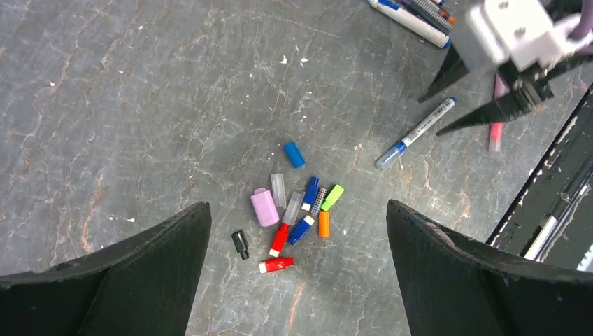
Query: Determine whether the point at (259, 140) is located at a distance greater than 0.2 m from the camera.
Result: yes
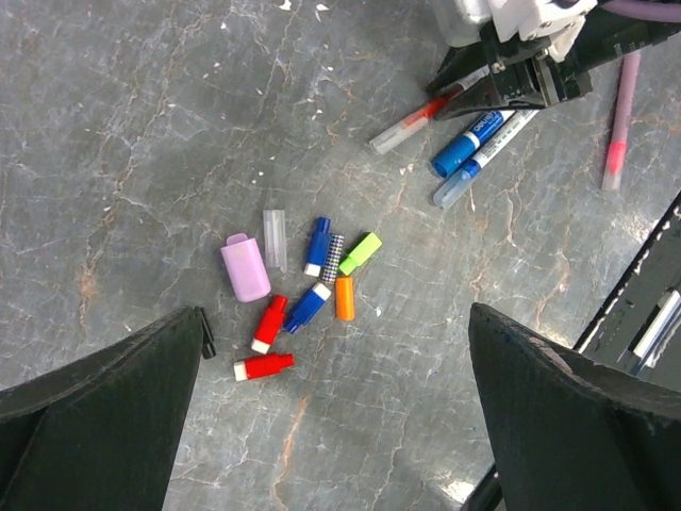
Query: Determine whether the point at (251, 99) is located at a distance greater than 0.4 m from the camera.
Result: no
